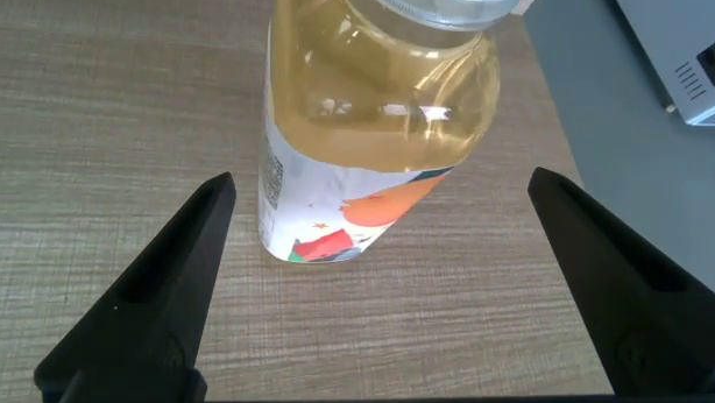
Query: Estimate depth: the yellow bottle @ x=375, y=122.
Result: 9.2 cm or so.
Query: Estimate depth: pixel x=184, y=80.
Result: 23.4 cm or so.
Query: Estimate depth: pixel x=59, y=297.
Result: 16.8 cm or so.
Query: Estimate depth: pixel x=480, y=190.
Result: 27.0 cm or so.
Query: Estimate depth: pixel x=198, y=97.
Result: 23.3 cm or so.
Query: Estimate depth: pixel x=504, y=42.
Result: 35.1 cm or so.
